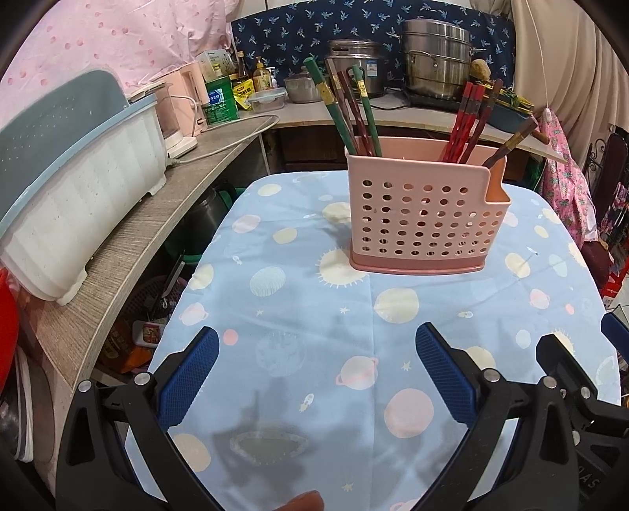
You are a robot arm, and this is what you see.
the spot at pixel <417, 308> camera depth - 24 cm.
the spot at pixel <389, 153> range from camera - 24 cm.
lens-to-spot at pixel <451, 298> distance - 24 cm.
which farther the spot at pixel <315, 67> or the spot at pixel <366, 232> - The spot at pixel <366, 232>.
direct distance the spot at pixel <366, 232>–the spot at pixel <451, 298> - 13 cm.
